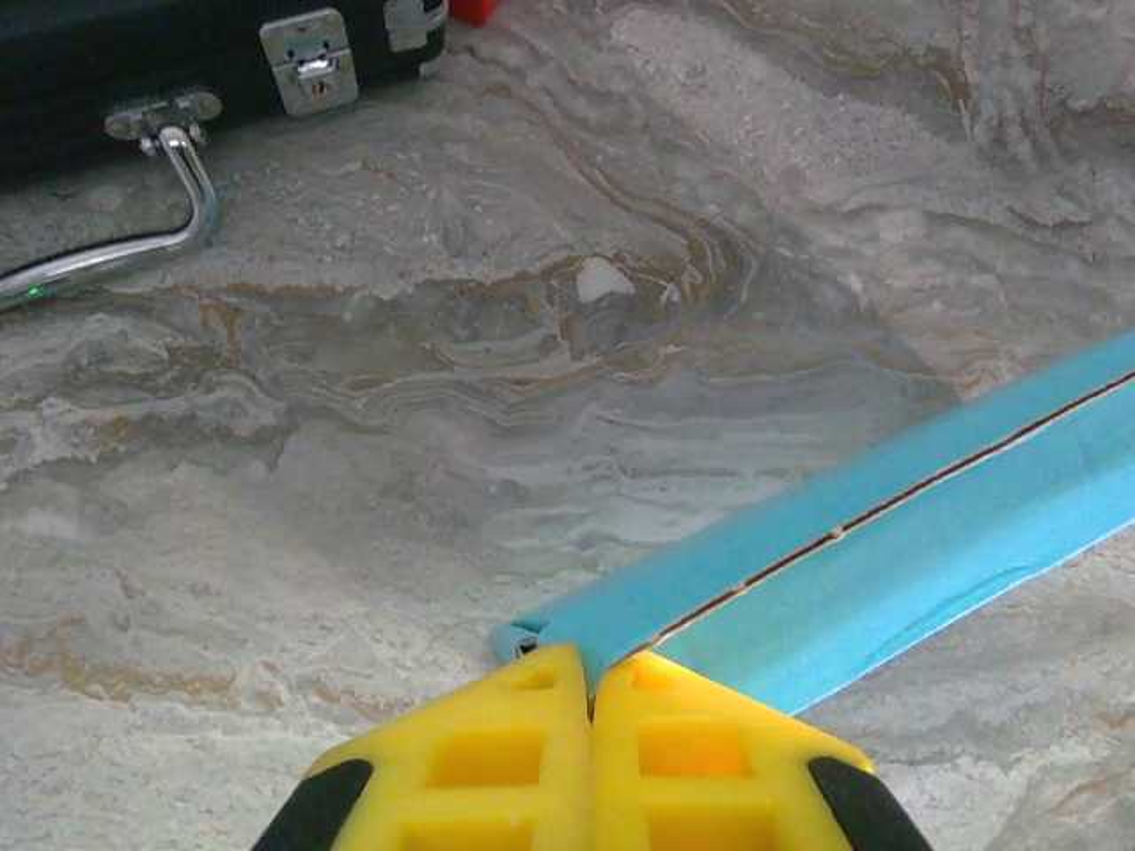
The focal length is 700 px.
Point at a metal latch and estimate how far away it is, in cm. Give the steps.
Pixel: (305, 45)
Endpoints: (274, 72), (350, 53)
Apparent size = √((350 - 274)² + (72 - 53)²) = 78 px
Real size ≈ 2.6 cm
Distance = focal length × real size / apparent size = 700 × 2.6 / 78 = 23.3 cm
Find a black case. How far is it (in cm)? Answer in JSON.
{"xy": [84, 62], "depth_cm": 20.2}
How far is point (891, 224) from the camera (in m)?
0.291
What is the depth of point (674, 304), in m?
0.267
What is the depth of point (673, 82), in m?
0.293
